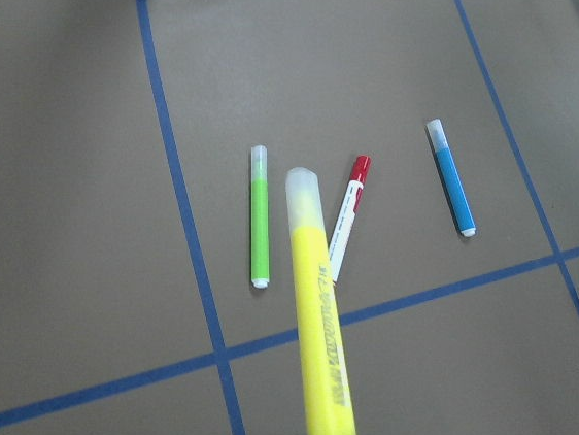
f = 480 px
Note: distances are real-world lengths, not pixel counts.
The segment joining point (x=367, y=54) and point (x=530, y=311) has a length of 33.6 cm.
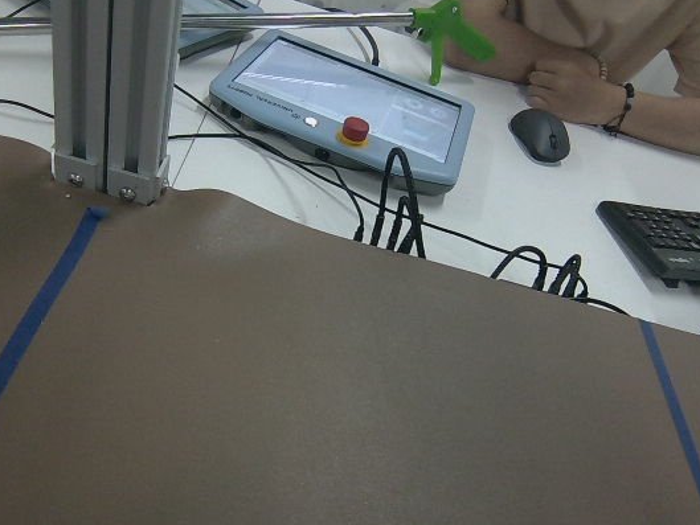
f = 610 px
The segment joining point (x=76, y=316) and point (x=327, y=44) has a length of 69.9 cm.
